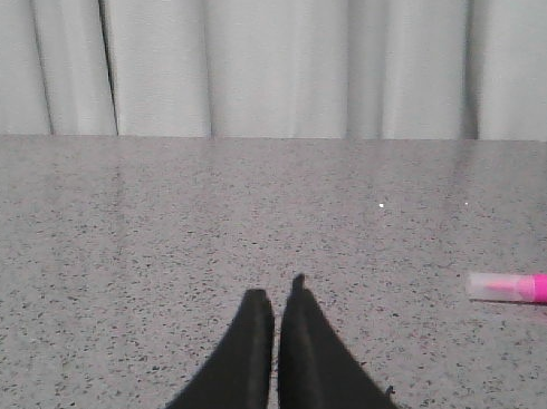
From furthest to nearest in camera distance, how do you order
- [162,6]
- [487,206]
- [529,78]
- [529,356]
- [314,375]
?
[529,78]
[162,6]
[487,206]
[529,356]
[314,375]

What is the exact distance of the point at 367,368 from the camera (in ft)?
0.881

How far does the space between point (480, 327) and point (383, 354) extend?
6.2 cm

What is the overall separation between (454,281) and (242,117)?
0.371 m

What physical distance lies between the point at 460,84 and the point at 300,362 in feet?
2.012

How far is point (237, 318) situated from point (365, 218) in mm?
340

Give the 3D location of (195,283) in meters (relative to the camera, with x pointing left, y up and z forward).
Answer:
(0.047, -0.048, 0.336)

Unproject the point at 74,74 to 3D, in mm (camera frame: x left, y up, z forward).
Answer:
(218, 143, 599)

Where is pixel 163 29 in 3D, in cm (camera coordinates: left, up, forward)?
(11.7, 18.7, 57.9)

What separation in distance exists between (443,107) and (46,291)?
482 millimetres

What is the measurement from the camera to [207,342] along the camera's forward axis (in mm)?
284

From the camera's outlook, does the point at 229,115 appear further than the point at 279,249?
Yes

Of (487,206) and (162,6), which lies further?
(162,6)

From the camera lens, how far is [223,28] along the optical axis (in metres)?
0.615

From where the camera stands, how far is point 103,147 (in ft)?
1.945

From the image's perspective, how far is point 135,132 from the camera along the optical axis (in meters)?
0.629

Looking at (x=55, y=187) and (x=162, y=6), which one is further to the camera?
(x=162, y=6)

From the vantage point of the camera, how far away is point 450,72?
2.048 feet

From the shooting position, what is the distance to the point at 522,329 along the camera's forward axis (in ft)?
0.983

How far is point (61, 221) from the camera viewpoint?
1.378ft

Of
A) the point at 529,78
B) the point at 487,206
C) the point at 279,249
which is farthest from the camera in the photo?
the point at 529,78

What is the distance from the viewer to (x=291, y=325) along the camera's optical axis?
9.6cm

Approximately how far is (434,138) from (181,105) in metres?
0.299
